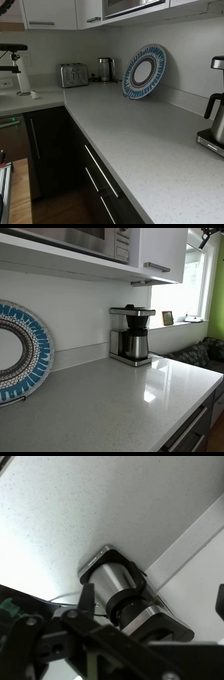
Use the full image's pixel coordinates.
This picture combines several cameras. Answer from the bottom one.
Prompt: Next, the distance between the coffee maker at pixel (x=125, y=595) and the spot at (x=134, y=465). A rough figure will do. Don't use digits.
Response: Three hundred eighty-six millimetres

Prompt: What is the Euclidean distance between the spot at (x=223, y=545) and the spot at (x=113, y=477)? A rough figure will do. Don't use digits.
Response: Four hundred eighty-four millimetres

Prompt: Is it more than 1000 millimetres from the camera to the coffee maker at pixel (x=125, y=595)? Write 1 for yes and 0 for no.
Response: 0

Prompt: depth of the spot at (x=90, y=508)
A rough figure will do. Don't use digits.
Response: Six hundred ninety-four millimetres

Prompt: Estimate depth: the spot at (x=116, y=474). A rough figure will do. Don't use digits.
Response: Six hundred sixty-four millimetres

